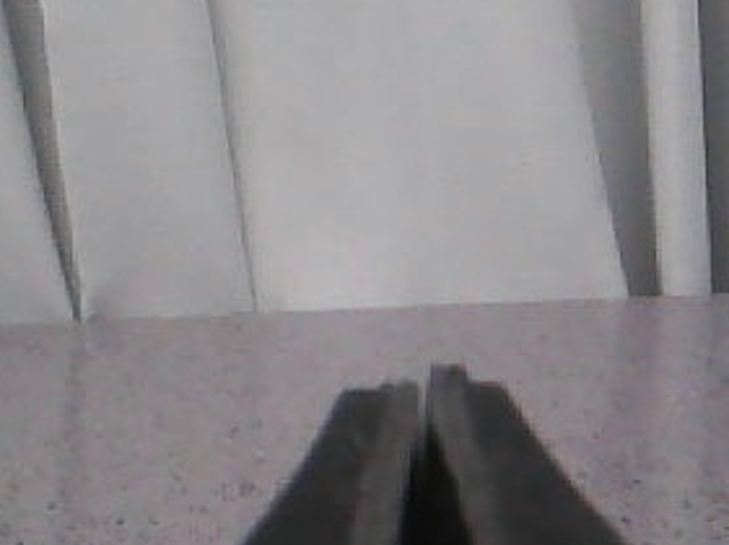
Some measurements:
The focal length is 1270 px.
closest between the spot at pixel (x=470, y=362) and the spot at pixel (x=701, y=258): The spot at pixel (x=470, y=362).
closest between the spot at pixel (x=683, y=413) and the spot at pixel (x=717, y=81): The spot at pixel (x=683, y=413).
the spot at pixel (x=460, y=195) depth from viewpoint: 0.638 meters.
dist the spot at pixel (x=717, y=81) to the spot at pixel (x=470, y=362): 0.212 meters.
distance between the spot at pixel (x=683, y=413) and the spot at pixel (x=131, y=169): 0.293 meters.
